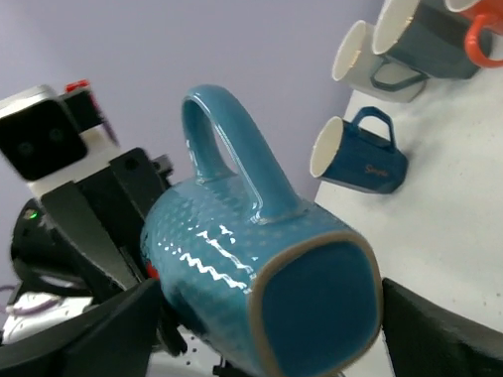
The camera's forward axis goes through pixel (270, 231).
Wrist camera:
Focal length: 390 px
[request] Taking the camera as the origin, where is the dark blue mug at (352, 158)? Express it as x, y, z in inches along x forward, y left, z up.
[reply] (18.9, -4.0, 3.5)
